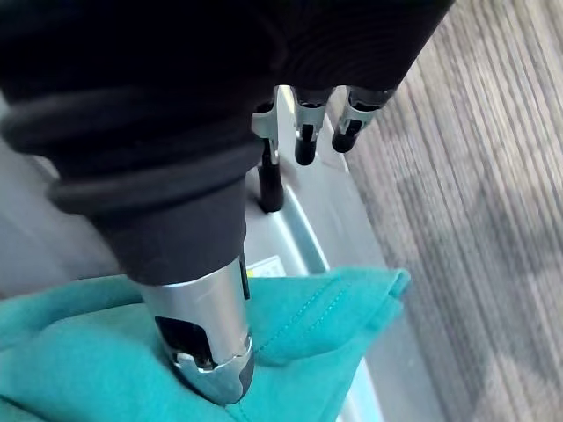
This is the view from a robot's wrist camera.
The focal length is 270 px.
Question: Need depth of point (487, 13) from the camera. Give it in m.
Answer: 0.249 m

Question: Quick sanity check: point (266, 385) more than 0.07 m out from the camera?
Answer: Yes

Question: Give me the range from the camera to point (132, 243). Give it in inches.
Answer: 2.1 in

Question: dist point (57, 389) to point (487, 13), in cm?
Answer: 40.0 cm

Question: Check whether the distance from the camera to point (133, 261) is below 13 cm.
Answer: Yes

